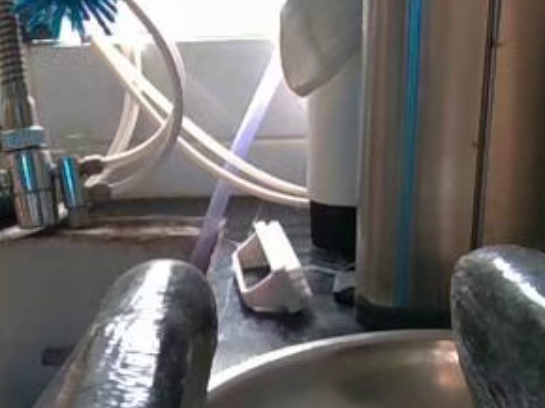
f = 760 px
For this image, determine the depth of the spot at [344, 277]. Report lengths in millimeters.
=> approximately 392 millimeters
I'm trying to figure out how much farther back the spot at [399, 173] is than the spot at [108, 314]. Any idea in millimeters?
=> approximately 259 millimeters
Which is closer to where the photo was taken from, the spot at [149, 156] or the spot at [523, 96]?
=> the spot at [523, 96]
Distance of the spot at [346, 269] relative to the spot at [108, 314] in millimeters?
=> approximately 337 millimeters
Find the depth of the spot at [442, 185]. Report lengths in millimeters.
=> approximately 330 millimeters
